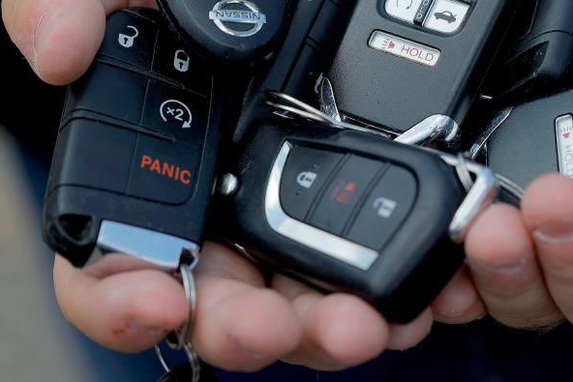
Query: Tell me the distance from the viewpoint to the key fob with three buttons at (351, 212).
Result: ~43 cm
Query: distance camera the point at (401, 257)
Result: ~41 cm
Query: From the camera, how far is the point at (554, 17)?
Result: ~47 cm
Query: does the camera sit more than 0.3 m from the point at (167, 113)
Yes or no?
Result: yes
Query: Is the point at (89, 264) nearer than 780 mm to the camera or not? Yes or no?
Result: yes
